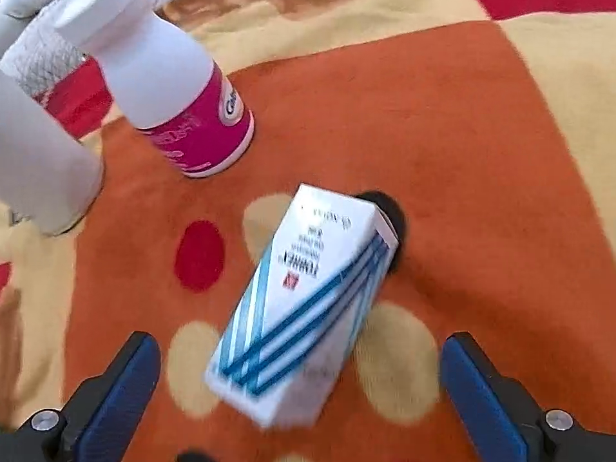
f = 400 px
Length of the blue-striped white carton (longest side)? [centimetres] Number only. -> 7
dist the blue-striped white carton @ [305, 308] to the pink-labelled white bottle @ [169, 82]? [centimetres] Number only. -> 11
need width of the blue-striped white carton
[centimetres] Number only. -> 4
